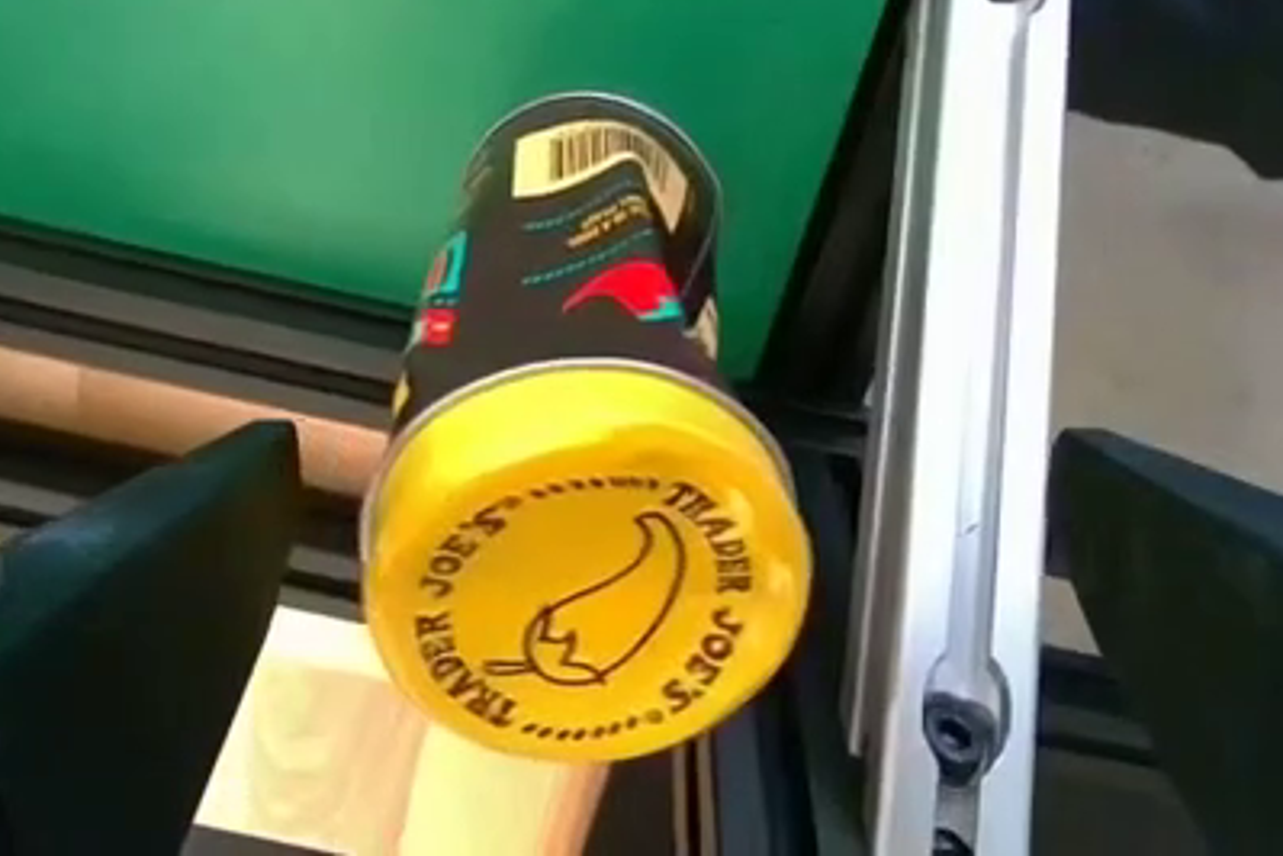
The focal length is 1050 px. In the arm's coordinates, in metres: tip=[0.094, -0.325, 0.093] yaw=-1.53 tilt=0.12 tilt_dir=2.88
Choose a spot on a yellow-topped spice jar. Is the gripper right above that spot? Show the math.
Yellow-topped spice jar: pixel (577, 455)
Where the gripper would land: (642, 469)
Gap right in the image ≈ -0.007 m
Gap up in the image ≈ 0.007 m
Image right, in the arm's axes = (cos(yaw), sin(yaw)) = (cos(-1.53), sin(-1.53)) = (0.041, -0.999)
Image up, in the arm's axes = (-sin(yaw), cos(yaw)) = (0.999, 0.041)
Move = gap right × image right + gap up × image up = -0.007 × (0.041, -0.999) + 0.007 × (0.999, 0.041) = (0.007, 0.007) m
New position = tip + move = (0.094, -0.325) + (0.007, 0.007) = (0.101, -0.318) m
Distance to move = √(0.007² + 0.007²) = 0.010 m
Lined up (within 0.02 m)? 0.010 < 0.02, so yes
